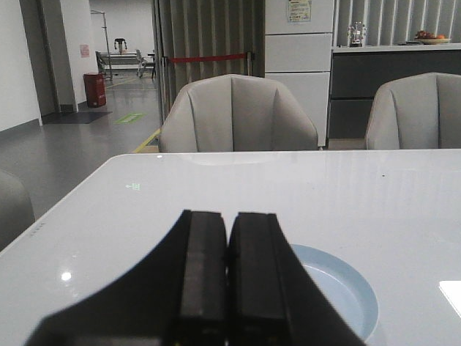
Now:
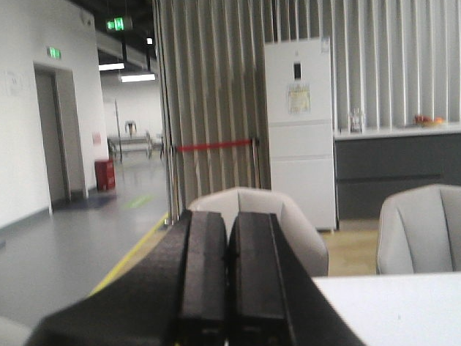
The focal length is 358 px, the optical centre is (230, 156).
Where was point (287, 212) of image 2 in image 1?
[279, 97]
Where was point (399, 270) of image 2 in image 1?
[387, 148]
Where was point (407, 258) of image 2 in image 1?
[395, 140]
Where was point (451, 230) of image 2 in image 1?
[442, 115]
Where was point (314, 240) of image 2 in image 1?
[306, 124]
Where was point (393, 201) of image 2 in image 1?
[388, 85]
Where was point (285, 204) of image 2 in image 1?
[279, 90]
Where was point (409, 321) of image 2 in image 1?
[392, 177]
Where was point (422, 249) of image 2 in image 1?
[411, 132]
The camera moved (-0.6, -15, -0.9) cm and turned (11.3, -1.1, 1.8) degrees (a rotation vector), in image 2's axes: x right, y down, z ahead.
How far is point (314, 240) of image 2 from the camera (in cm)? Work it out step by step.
In image 1: (306, 124)
Lens distortion: small
With the camera's turn undone = (306, 124) rotated by (-11.3, 1.1, -1.8) degrees = (313, 192)
Shift in y = 192 - 240 = -48 px
Pixels from centre = 192 - 156 = 36 px
Depth = (focal length · move down - pixels from centre · move ahead) / shift = (358 · (-15) - 36 · (-0.9)) / (-48) = (-5370 - (-32.4)) / (-48) = -5337.6 / (-48) = 111.2 cm
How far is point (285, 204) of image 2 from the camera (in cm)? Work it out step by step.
In image 1: (279, 90)
Lens distortion: small
With the camera's turn undone = (279, 90) rotated by (-11.3, 1.1, -1.8) degrees = (284, 160)
Shift in y = 160 - 204 = -44 px
Pixels from centre = 160 - 156 = 4 px
Depth = (focal length · move down - pixels from centre · move ahead) / shift = (358 · (-15) - 4 · (-0.9)) / (-44) = (-5370 - (-3.6)) / (-44) = -5366.4 / (-44) = 122.0 cm
